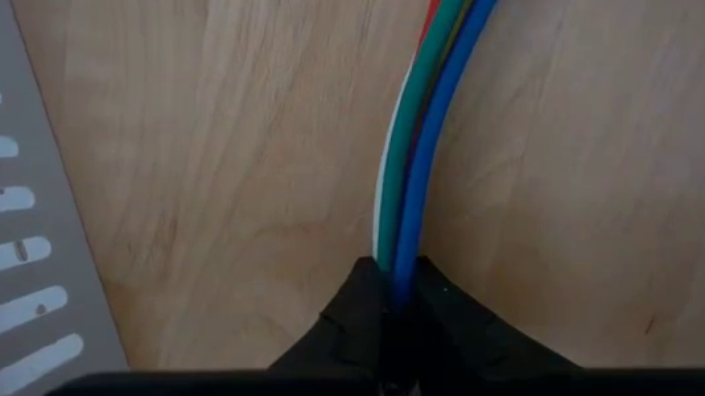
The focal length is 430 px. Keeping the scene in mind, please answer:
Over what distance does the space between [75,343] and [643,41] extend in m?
0.16

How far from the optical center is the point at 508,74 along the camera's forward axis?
0.328 ft

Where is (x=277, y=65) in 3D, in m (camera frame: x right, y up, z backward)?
(-0.019, 0.033, -0.108)

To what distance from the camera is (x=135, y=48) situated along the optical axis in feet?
0.37

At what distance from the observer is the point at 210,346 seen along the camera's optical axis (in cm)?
12.2

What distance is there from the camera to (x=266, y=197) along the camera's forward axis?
0.11m

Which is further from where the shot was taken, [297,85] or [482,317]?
[297,85]

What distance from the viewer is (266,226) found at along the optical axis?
11.5 centimetres

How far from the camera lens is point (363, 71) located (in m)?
0.11

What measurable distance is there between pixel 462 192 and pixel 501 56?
0.109 ft

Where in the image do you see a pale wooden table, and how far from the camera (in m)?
[229,139], 0.112 m

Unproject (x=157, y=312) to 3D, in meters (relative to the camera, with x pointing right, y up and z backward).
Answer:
(-0.057, -0.033, -0.124)

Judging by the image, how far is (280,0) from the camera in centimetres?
10.6

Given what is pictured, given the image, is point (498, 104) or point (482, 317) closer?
point (482, 317)

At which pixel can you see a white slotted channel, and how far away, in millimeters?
[9,231], 108 millimeters

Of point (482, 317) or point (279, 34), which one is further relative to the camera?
point (279, 34)

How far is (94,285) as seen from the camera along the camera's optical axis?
125 millimetres

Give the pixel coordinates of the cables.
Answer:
(421,152)

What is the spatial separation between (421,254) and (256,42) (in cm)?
6.8

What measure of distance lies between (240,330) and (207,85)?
6.7 centimetres
